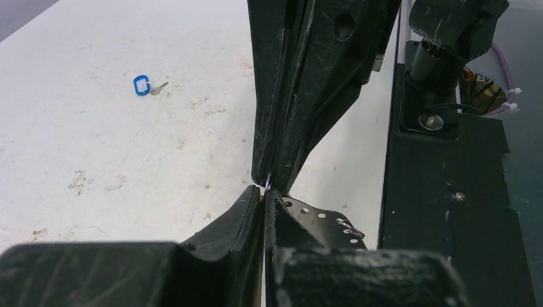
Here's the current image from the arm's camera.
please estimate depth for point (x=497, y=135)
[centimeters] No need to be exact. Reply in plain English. From the lens, point (x=497, y=135) is about 37 cm away.
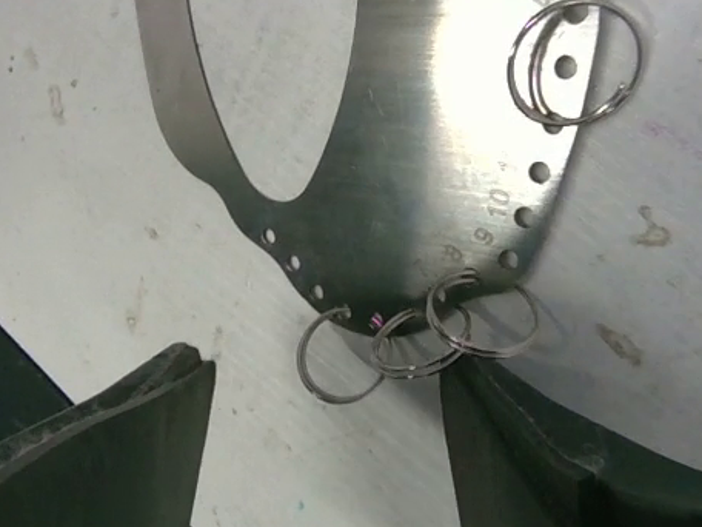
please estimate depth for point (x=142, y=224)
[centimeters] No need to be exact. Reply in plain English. From the lens, point (x=142, y=224) is about 20 cm away.
